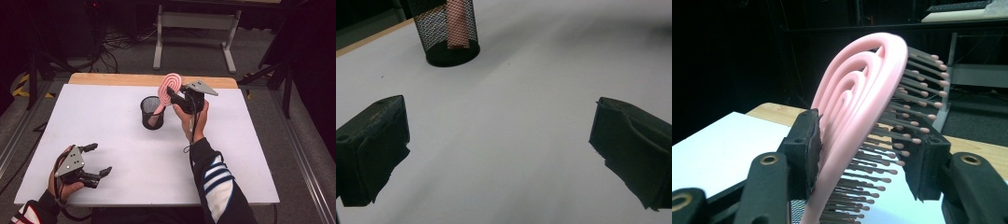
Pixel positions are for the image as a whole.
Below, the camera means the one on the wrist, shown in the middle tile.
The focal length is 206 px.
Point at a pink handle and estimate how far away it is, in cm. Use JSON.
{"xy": [455, 24], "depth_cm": 27.4}
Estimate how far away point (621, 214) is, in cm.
12.4
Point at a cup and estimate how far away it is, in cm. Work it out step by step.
Position in the image: (440, 33)
Endpoints: (420, 35), (475, 26)
Size in the image = √((475 − 420)² + (35 − 26)²) = 56 px
Physical size ≈ 7.7 cm
Depth = focal length × physical size / size in the image = 206 × 7.7 / 56 = 28.3 cm
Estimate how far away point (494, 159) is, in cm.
16.5
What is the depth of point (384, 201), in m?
0.149
